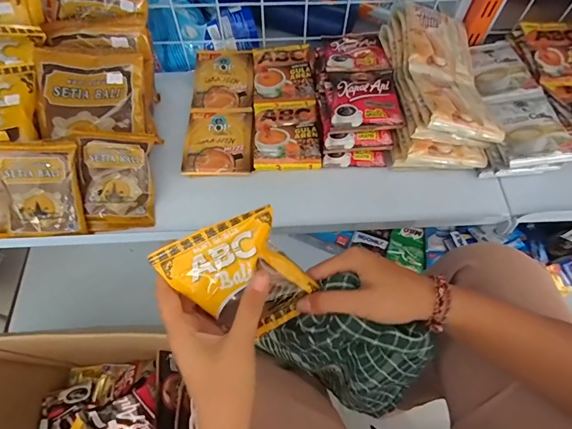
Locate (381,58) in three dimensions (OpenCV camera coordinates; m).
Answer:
(0.132, -0.214, 0.509)

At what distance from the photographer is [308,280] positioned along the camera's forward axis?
32.3cm

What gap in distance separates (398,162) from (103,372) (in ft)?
2.36

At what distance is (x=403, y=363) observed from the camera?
1.140ft

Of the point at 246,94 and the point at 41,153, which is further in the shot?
the point at 246,94

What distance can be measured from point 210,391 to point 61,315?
0.79 meters

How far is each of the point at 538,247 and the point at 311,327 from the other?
70.4cm

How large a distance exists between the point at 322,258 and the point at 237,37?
478mm

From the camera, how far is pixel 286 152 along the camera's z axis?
0.48m

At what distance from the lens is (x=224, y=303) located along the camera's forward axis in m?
0.29

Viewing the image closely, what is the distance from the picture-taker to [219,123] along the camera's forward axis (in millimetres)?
519

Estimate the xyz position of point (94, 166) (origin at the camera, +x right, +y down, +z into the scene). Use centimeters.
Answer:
(-23.0, -5.8, 44.6)

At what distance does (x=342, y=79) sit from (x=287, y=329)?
0.32 metres

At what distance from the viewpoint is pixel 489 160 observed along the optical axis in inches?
18.86

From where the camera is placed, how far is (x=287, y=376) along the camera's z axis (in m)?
0.41

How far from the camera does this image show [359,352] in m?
0.33

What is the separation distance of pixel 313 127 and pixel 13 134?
0.37 m

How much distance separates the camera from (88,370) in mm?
795

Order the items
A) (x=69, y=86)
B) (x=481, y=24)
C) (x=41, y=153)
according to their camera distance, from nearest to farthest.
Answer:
(x=41, y=153) < (x=69, y=86) < (x=481, y=24)

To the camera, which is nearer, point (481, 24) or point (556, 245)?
point (481, 24)

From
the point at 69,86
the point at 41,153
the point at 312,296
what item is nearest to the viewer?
the point at 312,296

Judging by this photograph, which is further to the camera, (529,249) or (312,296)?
(529,249)

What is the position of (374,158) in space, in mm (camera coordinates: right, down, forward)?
(118, -74, 491)
